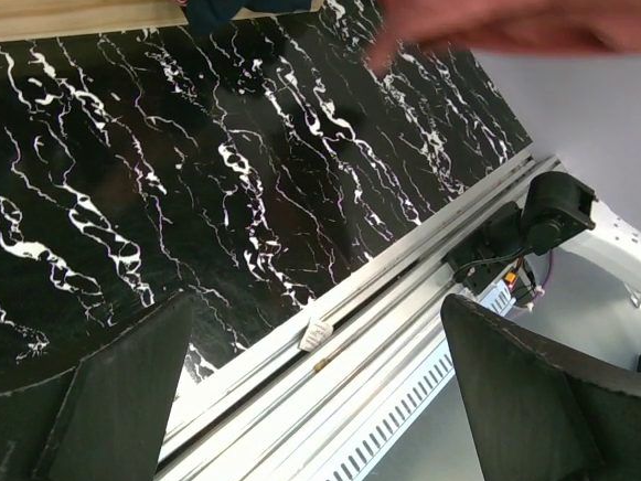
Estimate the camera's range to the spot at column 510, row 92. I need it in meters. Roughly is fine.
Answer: 0.81 meters or so.
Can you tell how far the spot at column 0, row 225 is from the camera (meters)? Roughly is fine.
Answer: Depth: 0.36 meters.
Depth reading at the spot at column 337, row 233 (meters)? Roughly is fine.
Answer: I'd estimate 0.51 meters.
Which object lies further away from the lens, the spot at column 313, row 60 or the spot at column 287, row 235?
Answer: That would be the spot at column 313, row 60.
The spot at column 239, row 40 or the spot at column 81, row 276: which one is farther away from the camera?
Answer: The spot at column 239, row 40 is farther.
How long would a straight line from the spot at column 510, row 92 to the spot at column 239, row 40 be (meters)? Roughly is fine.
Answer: It's about 0.53 meters.
